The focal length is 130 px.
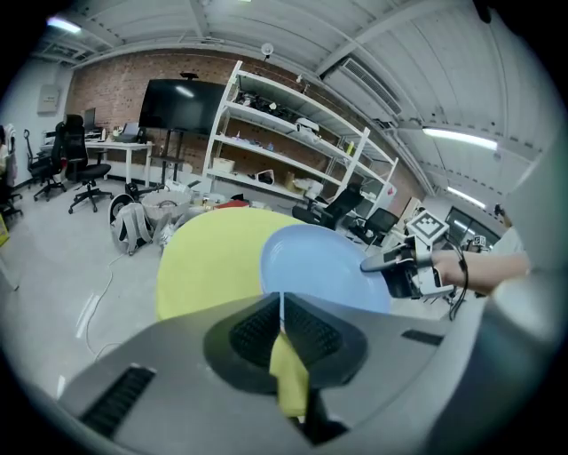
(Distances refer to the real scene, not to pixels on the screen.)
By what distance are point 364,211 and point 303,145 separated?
182.8 centimetres

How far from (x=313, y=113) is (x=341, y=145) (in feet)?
2.792

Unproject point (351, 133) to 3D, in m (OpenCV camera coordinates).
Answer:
(1.117, -1.488, 1.743)

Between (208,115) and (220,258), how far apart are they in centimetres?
192.2

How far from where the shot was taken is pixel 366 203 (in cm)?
257.1

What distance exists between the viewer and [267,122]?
1.502m

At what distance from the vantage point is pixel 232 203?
1.113 metres

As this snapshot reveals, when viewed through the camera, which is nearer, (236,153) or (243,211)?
(243,211)

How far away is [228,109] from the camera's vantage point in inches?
53.09

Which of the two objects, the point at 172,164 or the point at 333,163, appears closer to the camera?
the point at 172,164

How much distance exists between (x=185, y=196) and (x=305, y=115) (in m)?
2.098

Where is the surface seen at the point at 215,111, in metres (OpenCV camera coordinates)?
(-0.818, -1.421, 1.244)

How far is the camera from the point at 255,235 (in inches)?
14.25

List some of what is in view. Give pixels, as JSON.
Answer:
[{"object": "plate", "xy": [319, 267]}]

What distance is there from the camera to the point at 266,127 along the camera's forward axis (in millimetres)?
1802

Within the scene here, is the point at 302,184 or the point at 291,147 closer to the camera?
the point at 302,184

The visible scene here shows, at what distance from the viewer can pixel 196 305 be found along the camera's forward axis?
15.0 cm

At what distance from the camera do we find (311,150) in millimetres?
2191
